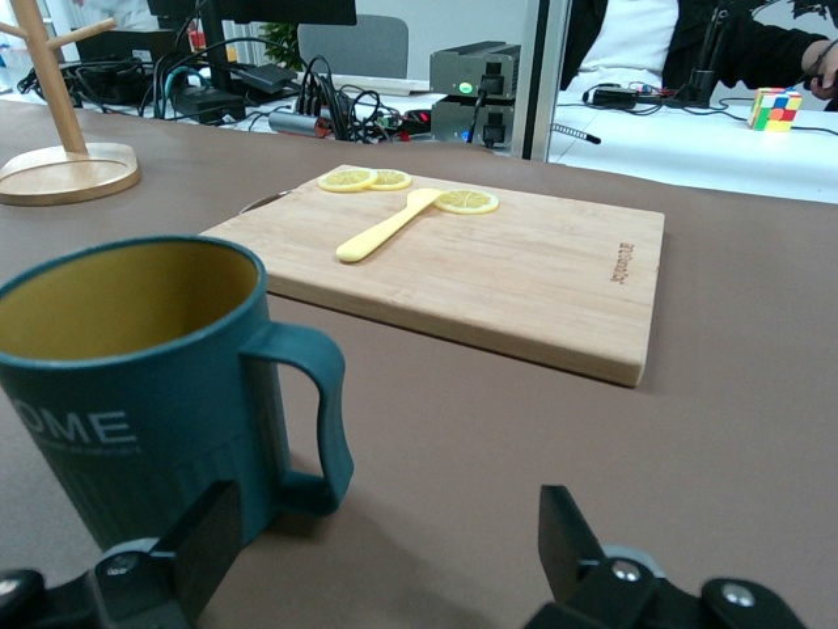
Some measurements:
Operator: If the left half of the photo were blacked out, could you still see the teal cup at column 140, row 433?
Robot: no
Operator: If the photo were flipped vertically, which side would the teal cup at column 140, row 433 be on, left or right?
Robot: left
